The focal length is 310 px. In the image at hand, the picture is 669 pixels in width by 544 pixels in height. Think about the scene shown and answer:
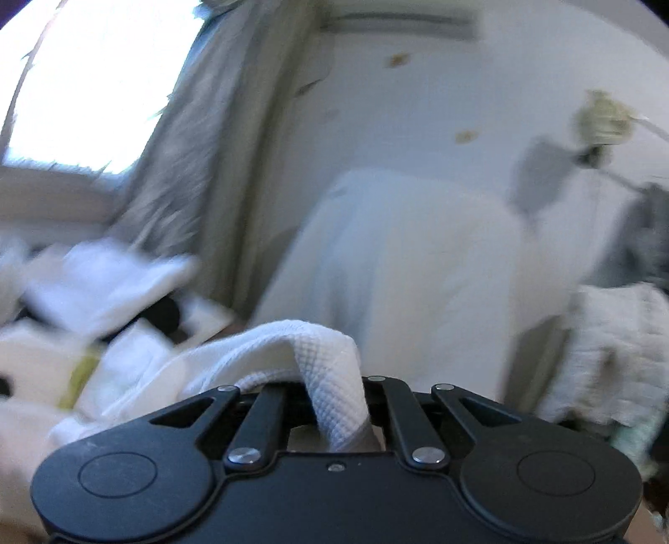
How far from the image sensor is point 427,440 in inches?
2.32

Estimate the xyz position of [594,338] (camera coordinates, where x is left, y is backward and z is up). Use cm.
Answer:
(-84.4, -72.1, -15.7)

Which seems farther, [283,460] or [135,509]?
[283,460]

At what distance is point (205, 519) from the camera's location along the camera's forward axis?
38 mm

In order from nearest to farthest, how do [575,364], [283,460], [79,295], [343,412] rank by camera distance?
[283,460], [343,412], [79,295], [575,364]

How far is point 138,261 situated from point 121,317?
0.545ft

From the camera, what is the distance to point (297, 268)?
1067mm

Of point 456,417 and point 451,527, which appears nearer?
point 451,527

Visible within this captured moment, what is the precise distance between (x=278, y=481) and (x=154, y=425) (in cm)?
3.3

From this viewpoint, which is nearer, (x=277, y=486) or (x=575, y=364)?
(x=277, y=486)

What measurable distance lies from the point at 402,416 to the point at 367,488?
26 mm

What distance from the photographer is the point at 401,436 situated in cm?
6.1

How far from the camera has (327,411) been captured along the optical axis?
0.085 meters

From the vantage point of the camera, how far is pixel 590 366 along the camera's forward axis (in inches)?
28.30

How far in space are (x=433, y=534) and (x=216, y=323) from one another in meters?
0.714

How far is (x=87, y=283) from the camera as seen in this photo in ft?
1.337

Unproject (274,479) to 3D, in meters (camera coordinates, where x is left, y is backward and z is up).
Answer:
(0.011, -0.050, -0.036)

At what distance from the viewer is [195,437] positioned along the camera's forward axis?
0.191ft

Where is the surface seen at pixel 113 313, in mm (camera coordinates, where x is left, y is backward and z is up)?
(333, -389, -36)

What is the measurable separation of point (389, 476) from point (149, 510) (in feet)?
0.146

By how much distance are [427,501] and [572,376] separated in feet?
3.617

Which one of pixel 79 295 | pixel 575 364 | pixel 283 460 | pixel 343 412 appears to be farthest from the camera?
pixel 575 364

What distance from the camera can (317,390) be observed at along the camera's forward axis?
8.7cm
